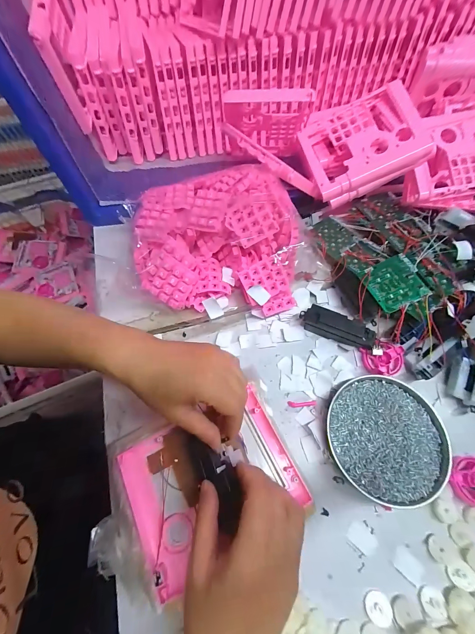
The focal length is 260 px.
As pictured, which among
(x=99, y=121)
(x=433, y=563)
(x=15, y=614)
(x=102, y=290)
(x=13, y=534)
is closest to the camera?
(x=15, y=614)

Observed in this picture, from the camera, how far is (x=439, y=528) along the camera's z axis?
277 millimetres

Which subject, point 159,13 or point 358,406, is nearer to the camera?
point 358,406

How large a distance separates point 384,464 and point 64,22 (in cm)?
76.0

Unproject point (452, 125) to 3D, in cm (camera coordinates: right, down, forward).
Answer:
(33.5, -29.9, 40.2)

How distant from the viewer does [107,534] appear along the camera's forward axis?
259 mm

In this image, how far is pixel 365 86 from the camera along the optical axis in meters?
0.47

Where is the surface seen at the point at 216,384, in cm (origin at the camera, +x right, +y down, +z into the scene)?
(-1.8, 5.7, 22.0)

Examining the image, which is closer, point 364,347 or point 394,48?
point 364,347

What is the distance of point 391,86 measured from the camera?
38.9 cm

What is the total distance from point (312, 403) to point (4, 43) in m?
0.55

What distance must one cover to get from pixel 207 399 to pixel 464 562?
31.8 centimetres

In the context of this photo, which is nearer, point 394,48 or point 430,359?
point 430,359

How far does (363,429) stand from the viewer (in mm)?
311

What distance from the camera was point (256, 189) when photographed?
0.34 metres

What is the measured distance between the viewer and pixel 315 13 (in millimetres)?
383

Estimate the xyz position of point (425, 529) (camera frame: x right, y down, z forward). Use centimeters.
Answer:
(20.3, 22.8, 27.8)

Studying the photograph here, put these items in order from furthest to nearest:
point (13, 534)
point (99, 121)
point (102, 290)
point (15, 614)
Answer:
point (99, 121)
point (102, 290)
point (13, 534)
point (15, 614)

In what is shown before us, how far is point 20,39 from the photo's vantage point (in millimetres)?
309

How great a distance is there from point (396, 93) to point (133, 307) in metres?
0.52

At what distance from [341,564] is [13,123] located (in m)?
1.95

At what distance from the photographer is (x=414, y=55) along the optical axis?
1.447 feet

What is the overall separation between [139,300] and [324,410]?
30.5 centimetres
